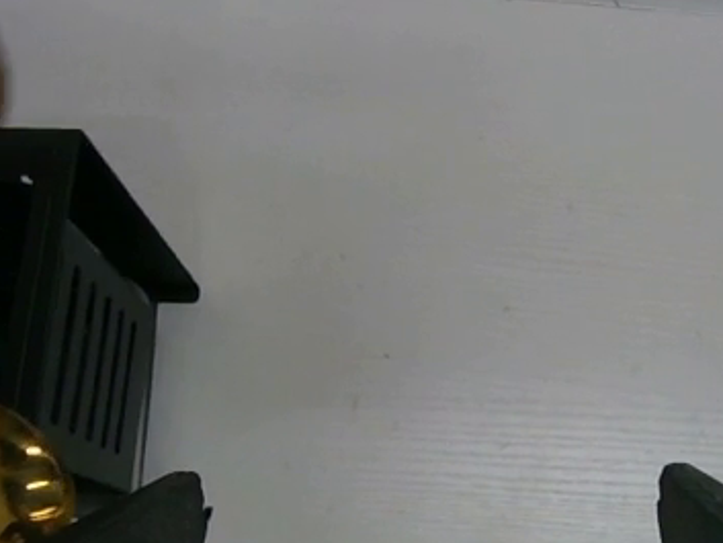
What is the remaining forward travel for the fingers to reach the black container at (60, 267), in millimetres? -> 87 mm
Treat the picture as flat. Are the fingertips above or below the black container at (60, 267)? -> below
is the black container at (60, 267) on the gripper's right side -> nope
